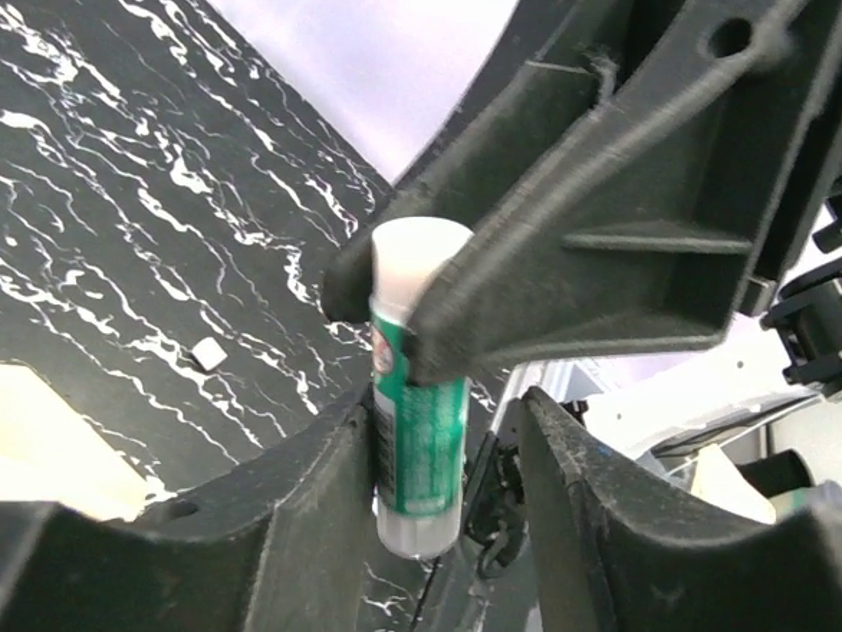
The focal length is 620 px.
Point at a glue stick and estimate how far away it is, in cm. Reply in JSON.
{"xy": [418, 243], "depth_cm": 10.8}
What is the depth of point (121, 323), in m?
0.493
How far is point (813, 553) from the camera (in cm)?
3.2
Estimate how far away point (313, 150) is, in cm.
74.9
